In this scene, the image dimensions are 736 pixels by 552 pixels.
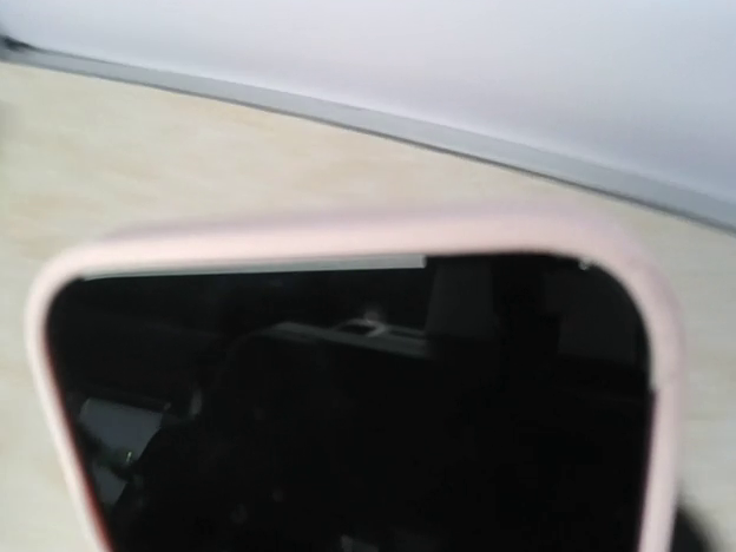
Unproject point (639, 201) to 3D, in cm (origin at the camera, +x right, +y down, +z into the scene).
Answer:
(18.8, -5.2, 39.4)

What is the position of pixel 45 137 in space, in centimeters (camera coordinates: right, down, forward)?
(-32.0, -13.8, 54.5)

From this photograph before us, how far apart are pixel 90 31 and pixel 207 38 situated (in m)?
0.18

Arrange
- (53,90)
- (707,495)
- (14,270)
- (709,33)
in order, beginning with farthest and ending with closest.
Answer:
1. (53,90)
2. (14,270)
3. (709,33)
4. (707,495)

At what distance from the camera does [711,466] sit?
28.9 centimetres

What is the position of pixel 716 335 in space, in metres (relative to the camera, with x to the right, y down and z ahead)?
(0.208, 0.035, 0.328)

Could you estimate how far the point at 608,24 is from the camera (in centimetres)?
33.6

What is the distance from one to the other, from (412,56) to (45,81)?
43.0 centimetres

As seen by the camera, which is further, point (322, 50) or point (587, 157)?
point (322, 50)

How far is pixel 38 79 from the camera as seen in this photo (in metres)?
0.61

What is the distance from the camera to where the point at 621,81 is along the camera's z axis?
365 millimetres

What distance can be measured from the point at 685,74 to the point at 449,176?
17.3 centimetres

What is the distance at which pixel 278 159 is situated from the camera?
18.32 inches

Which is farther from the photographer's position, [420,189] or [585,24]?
[420,189]

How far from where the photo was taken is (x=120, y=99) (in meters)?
0.55

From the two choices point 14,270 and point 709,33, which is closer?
point 709,33

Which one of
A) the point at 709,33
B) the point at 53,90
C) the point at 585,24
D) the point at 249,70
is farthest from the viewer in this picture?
the point at 53,90

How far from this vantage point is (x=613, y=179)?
1.341ft

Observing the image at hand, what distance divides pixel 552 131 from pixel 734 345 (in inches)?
7.81

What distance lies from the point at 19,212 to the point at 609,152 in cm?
49.7

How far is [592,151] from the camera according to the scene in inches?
16.63

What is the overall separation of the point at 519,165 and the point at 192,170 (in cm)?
25.8

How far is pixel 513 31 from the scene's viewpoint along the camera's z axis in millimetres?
373
